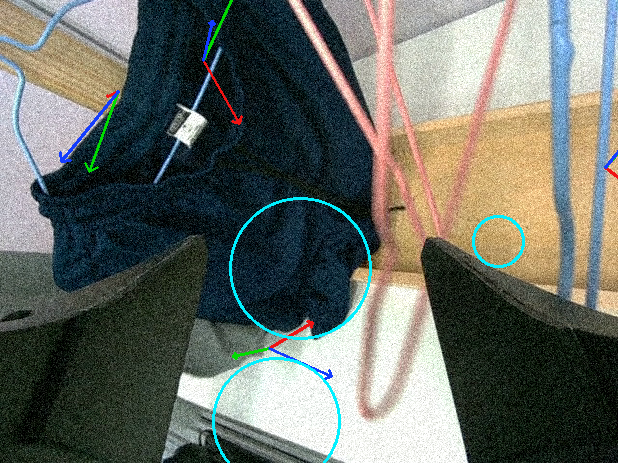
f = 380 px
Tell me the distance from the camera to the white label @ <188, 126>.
~33.7 cm
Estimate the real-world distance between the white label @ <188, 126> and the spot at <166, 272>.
~26.4 cm
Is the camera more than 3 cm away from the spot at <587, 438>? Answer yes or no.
Yes
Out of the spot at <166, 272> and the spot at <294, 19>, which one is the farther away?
The spot at <294, 19>
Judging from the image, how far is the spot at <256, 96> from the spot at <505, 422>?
~34.6 cm
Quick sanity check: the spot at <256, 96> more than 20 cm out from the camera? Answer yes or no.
Yes
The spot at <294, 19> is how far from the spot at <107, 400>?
~37.5 cm
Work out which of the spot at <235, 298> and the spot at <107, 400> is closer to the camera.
The spot at <107, 400>
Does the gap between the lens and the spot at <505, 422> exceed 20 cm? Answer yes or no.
No
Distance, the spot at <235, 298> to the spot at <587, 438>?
~39.4 cm
